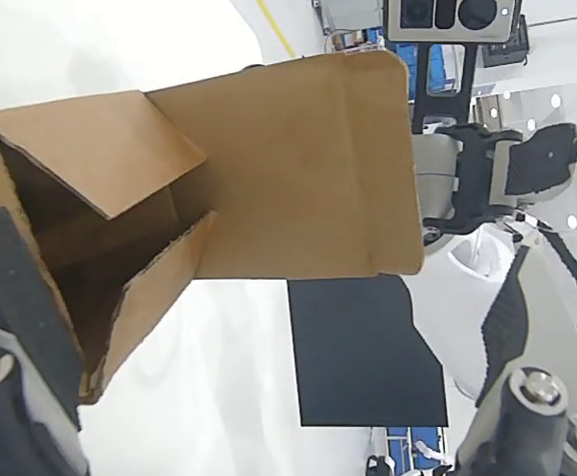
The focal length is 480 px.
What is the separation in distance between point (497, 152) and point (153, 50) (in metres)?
0.277

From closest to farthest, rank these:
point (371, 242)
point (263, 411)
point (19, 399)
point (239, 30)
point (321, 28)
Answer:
point (19, 399) → point (371, 242) → point (263, 411) → point (239, 30) → point (321, 28)

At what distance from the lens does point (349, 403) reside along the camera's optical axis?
1.206 m

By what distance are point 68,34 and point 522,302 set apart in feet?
0.895

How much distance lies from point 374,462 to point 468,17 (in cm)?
633.0

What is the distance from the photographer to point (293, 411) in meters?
0.634

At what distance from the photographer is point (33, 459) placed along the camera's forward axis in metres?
0.069

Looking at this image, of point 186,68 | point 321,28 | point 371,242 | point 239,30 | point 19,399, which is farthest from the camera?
point 321,28

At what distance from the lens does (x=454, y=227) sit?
0.214m

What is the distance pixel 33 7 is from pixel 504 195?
24.8cm

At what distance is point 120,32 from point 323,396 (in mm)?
1070

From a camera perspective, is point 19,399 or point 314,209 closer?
point 19,399

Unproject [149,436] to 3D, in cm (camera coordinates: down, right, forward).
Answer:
(12.7, -8.9, 30.5)

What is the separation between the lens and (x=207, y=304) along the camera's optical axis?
16.25 inches

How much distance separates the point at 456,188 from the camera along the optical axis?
209 millimetres

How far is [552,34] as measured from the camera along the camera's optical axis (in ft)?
19.884

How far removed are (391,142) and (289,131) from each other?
3.9 cm

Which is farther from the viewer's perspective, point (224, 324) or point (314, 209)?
point (224, 324)

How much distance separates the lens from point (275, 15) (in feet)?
12.404

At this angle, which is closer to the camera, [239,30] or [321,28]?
[239,30]

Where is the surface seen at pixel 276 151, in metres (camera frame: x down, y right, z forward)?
(-0.034, -0.005, 0.190)

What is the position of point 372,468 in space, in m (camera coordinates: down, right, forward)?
(2.765, 1.004, 5.796)

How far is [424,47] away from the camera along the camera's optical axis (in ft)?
0.857
